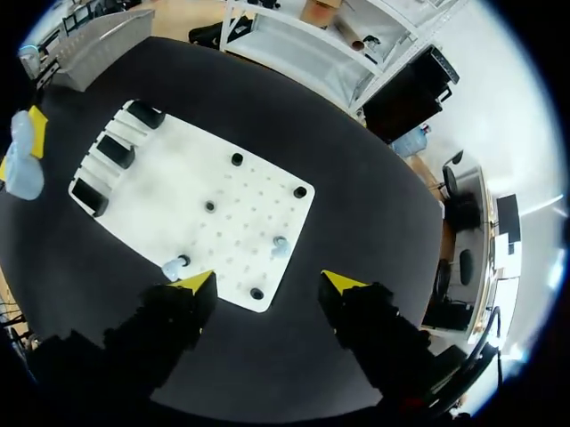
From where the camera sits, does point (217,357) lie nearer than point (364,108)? yes
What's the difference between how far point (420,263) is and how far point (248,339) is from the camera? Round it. From the viewpoint, point (420,263) is farther than point (248,339) by approximately 11 cm.
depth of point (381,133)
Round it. The estimated depth of point (381,133) from the camera is 130 cm.
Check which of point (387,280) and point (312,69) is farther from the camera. Of point (387,280) and point (312,69), the more remote from the camera is point (312,69).
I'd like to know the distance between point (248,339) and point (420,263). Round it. The vector from point (248,339) to point (420,263) has a length of 34 cm.
